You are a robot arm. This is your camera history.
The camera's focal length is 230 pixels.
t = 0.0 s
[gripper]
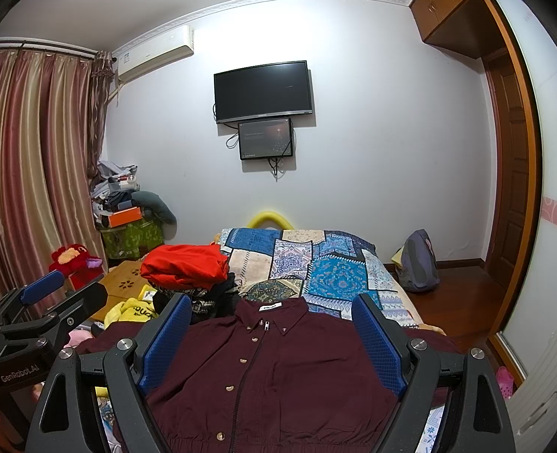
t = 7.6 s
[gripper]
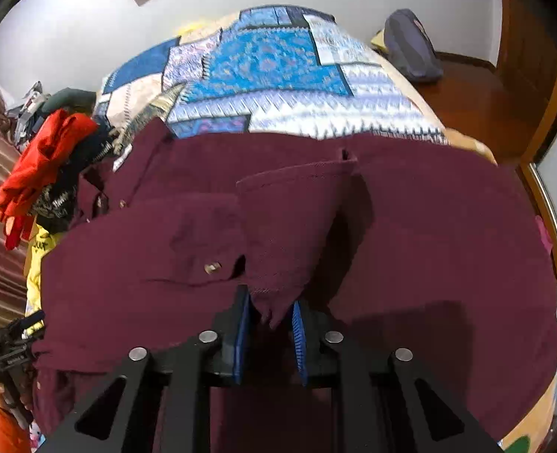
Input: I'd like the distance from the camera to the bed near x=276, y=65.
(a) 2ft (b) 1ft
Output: (b) 1ft
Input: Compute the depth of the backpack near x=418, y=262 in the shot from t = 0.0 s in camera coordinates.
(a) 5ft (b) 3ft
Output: (a) 5ft
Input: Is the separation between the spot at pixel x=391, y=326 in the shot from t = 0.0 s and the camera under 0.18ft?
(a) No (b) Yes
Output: (a) No
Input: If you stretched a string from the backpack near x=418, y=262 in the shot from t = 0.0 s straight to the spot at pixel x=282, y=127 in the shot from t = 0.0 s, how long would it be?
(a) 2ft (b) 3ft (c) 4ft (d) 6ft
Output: (c) 4ft
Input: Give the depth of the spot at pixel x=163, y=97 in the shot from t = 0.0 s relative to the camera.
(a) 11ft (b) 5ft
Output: (b) 5ft
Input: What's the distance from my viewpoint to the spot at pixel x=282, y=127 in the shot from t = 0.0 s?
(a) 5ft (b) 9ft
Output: (a) 5ft
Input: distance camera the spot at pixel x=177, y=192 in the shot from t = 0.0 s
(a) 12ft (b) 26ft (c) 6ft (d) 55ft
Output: (c) 6ft
